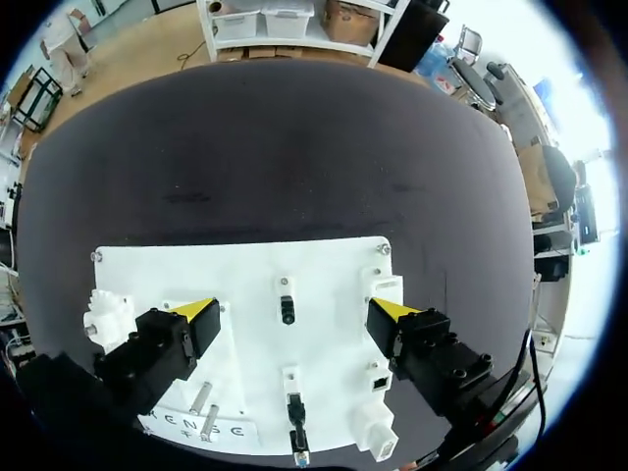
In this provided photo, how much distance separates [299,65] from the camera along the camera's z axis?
193 millimetres

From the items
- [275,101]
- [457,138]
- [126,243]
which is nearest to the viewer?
[126,243]

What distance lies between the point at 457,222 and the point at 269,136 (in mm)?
227

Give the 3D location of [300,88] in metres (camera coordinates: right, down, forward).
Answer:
(-0.002, -0.152, 0.188)

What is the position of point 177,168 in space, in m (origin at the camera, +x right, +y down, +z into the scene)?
(-0.116, -0.056, 0.161)

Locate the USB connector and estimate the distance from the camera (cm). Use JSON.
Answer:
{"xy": [287, 309], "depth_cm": 13.1}

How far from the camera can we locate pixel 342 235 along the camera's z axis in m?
0.174

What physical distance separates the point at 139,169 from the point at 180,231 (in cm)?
8.5

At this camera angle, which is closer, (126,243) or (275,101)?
(126,243)

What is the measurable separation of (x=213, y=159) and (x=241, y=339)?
15.5 cm

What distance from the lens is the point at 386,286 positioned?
0.474 ft

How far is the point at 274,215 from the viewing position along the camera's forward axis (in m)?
0.168

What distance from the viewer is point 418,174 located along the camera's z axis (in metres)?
0.194

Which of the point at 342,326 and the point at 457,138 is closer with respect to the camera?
the point at 342,326

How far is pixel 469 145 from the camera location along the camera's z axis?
219 mm

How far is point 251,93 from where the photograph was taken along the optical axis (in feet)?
0.589

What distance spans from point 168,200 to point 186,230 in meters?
0.034

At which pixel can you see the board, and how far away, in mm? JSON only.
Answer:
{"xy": [244, 276], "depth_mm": 152}

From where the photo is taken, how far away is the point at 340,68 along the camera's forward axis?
20.1 centimetres
